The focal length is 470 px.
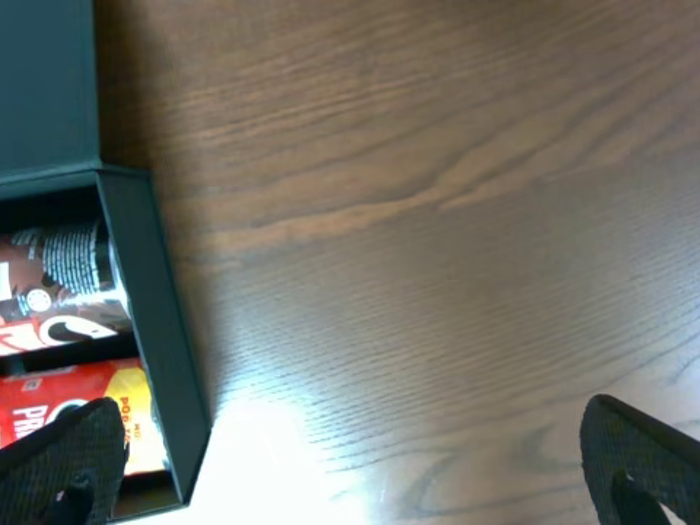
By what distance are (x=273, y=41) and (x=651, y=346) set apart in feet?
1.151

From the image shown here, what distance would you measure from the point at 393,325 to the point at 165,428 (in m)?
0.159

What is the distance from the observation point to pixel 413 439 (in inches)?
13.67

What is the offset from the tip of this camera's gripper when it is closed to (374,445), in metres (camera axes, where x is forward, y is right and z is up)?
(0.249, 0.019, -0.099)

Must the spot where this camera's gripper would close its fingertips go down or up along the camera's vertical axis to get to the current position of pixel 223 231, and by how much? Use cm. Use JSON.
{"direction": "up", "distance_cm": 5.5}

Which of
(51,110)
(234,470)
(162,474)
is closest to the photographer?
(51,110)

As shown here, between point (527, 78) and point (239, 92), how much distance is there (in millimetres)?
191

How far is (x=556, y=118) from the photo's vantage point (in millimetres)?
325

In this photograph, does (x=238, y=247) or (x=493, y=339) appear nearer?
(x=238, y=247)

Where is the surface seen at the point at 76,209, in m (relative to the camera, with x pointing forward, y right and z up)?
(0.290, -0.169, 0.033)

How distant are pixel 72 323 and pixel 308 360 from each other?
149 mm

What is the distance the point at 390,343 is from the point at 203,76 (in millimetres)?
214

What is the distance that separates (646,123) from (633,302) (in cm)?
13.0

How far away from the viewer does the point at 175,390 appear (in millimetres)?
270

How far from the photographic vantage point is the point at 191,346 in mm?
317

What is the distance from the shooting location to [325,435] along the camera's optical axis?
0.338 meters

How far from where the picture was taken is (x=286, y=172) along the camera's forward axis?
0.308 m

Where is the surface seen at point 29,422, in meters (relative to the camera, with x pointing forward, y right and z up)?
(0.245, -0.168, -0.084)

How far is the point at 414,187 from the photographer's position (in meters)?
0.320

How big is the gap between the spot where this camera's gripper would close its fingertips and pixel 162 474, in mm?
226

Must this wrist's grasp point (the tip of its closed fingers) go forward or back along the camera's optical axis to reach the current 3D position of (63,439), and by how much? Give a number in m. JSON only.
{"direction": "back", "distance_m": 0.020}

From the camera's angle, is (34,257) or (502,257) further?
(502,257)

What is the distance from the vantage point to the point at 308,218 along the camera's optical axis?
1.030ft

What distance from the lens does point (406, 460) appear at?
34.9cm

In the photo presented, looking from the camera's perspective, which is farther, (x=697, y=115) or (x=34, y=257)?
(x=697, y=115)

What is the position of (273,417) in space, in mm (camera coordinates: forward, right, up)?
(331, -54, -109)

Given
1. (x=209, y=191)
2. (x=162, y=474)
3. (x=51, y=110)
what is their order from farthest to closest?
(x=209, y=191), (x=162, y=474), (x=51, y=110)
